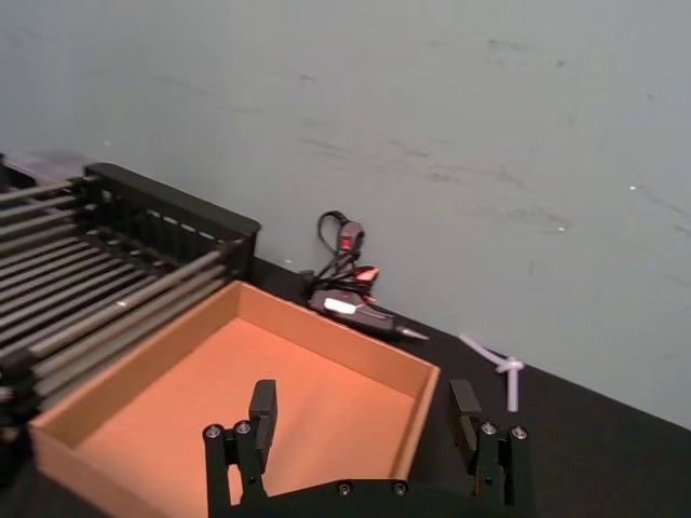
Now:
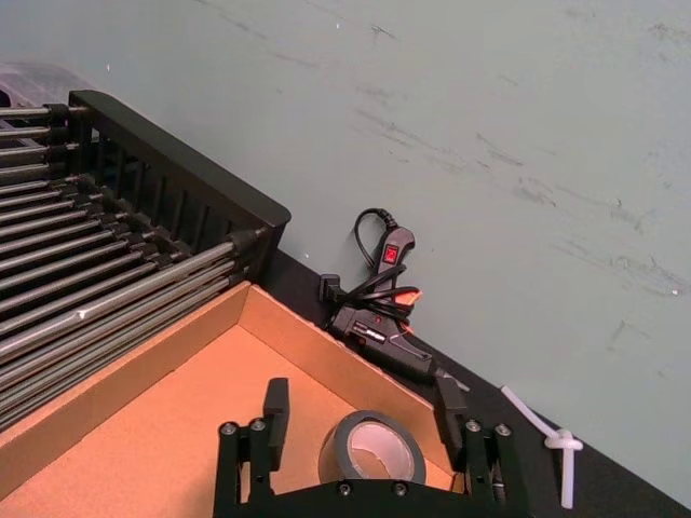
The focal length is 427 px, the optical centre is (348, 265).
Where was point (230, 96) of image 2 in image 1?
[204, 146]
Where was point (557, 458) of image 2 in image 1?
[505, 378]
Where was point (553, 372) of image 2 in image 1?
[493, 313]
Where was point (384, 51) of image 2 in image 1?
[311, 91]
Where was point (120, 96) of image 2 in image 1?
[119, 163]
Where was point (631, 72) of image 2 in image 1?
[483, 75]
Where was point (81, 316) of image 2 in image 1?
[121, 306]
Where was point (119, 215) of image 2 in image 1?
[133, 252]
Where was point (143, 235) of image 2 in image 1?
[154, 264]
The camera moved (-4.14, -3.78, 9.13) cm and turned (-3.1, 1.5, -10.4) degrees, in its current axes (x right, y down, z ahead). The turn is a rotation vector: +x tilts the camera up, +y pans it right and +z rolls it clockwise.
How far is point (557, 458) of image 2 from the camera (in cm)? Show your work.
Same point in image 1: (505, 378)
Lens distortion: small
Corrected for the turn = (505, 378) rotated by (3.1, -1.5, 10.4) degrees = (470, 378)
Disparity in x = 470 − 557 = -87 px
Pixels from centre = 470 − 348 = 122 px
Depth = (focal length × move right − pixels from centre × move ahead) / disparity = (427 × (-4.14) − 122 × 9.13) / (-87) = (-1767.78 − 1113.86) / (-87) = -2881.64 / (-87) = 33.1 cm
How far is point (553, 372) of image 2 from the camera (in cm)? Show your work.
Same point in image 1: (493, 313)
Lens distortion: small
Corrected for the turn = (493, 313) rotated by (3.1, -1.5, 10.4) degrees = (471, 314)
Disparity in x = 471 − 553 = -82 px
Pixels from centre = 471 − 348 = 123 px
Depth = (focal length × move right − pixels from centre × move ahead) / disparity = (427 × (-4.14) − 123 × 9.13) / (-82) = (-1767.78 − 1122.99) / (-82) = -2890.77 / (-82) = 35.3 cm
